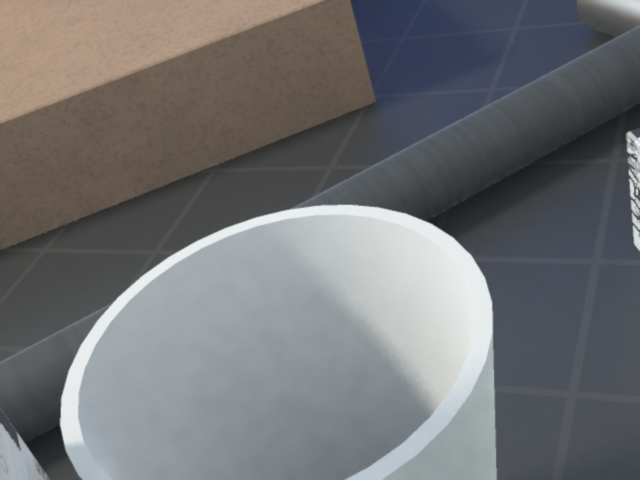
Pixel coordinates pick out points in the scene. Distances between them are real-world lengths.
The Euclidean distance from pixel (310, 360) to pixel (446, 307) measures 4.1 centimetres.
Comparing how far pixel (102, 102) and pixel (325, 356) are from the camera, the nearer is pixel (325, 356).
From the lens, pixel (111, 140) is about 35.9 centimetres away.
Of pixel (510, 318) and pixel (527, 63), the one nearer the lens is pixel (510, 318).
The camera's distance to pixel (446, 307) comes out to 16.4 centimetres.
